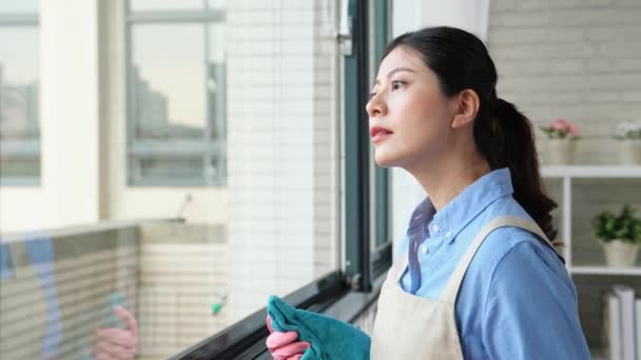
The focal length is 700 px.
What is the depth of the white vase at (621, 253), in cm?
337.3
